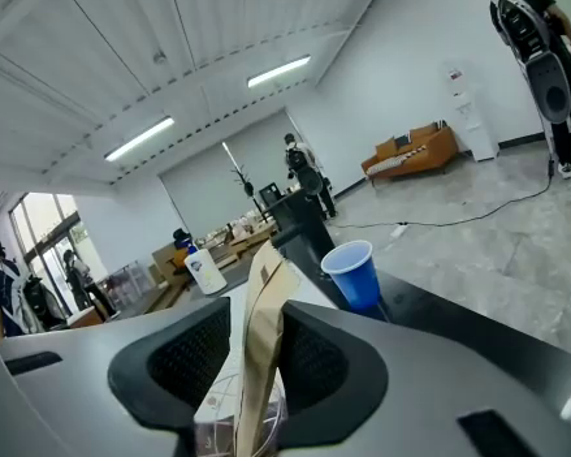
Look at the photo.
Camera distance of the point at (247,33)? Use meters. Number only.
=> 1.76
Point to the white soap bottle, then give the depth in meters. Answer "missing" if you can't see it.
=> (206,271), 0.58 m
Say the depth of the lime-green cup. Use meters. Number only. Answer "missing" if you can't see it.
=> missing
